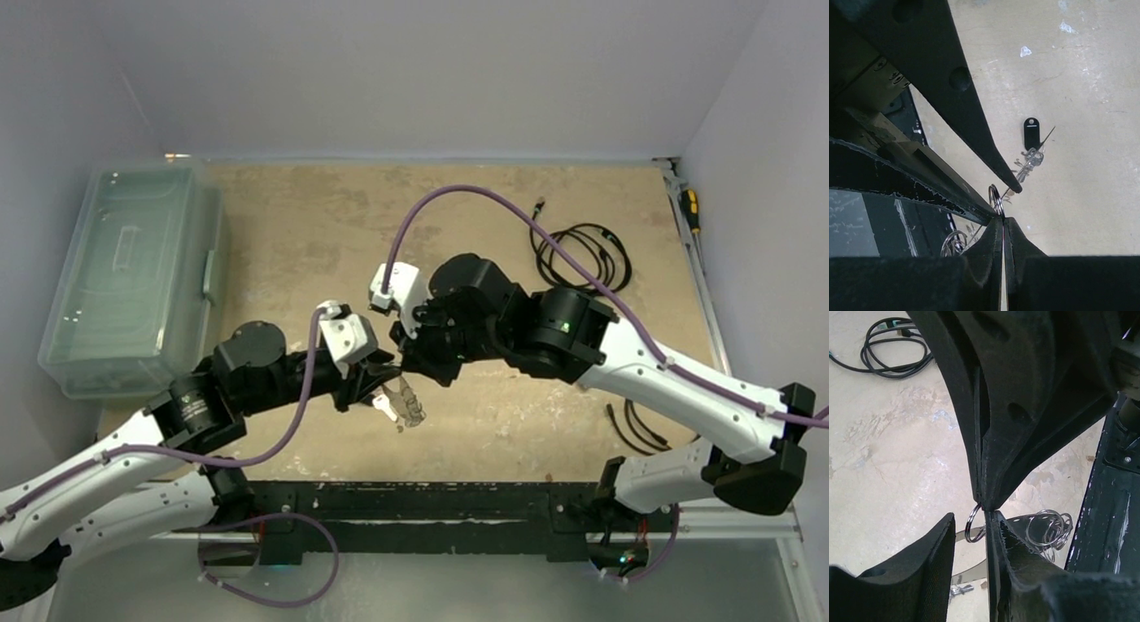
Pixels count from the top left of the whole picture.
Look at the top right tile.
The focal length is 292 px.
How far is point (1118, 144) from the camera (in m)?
0.407
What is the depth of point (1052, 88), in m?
0.419
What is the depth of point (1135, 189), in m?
0.401
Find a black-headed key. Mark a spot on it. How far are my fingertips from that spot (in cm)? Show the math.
Where the fingertips would meet: pixel (1003, 209), depth ~ 14.8 cm
Black-headed key: pixel (1031, 131), depth ~ 40.5 cm
Ahead = object depth - fingertip depth = 40.5 - 14.8 = 25.7 cm
Right of the fingertips ~ 3.5 cm
Down from the fingertips ~ -6.4 cm
Straight-line distance = sqrt(ahead**2 + right**2 + down**2) = sqrt(25.7**2 + 3.5**2 + (-6.4)**2) = 26.7 cm
